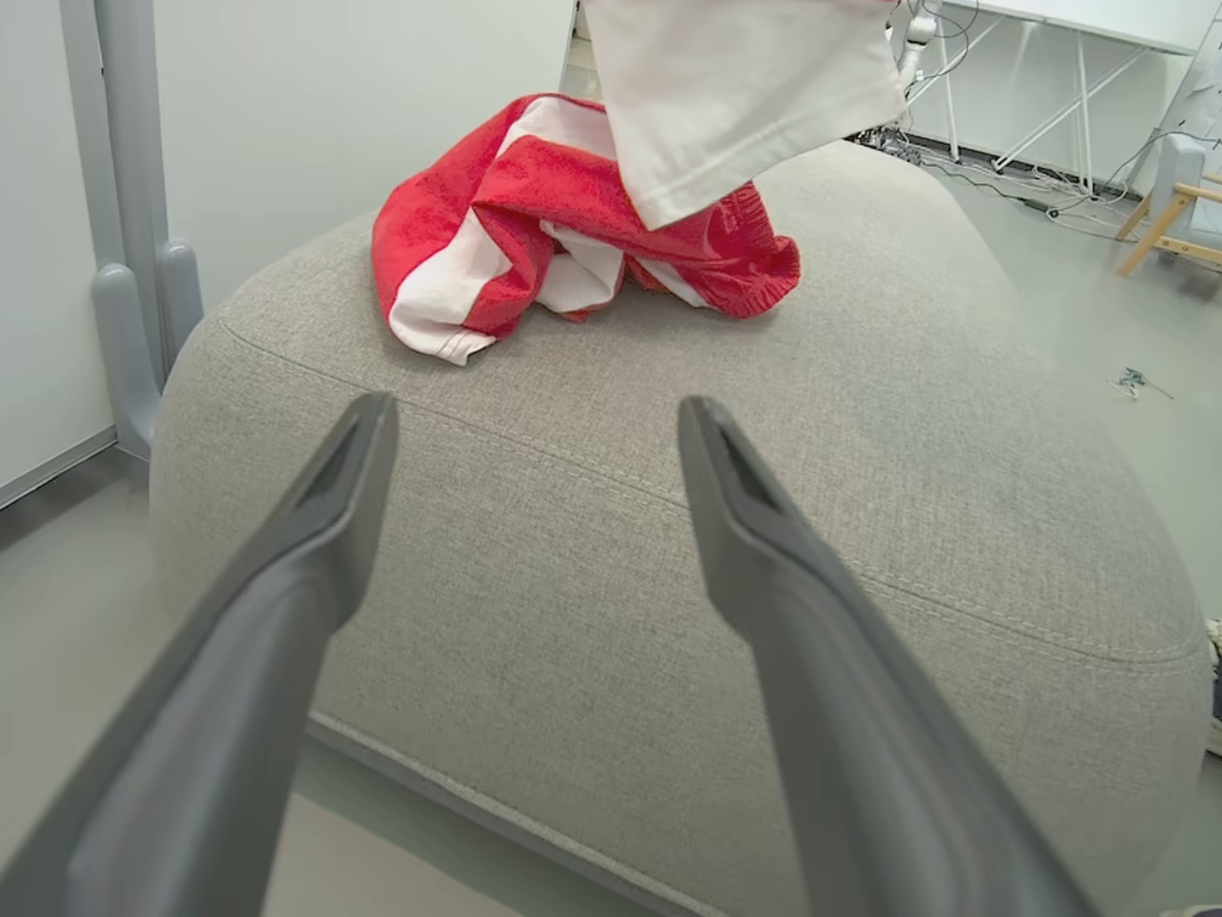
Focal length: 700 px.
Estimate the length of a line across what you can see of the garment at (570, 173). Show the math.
Real size ≈ 10.9 cm
Opposite edges: (558, 96), (593, 308)
Size in the image = √((593 - 558)² + (308 - 96)²) = 215 px
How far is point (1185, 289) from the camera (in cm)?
221.5
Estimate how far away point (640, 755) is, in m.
0.320
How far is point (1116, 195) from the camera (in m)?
3.070
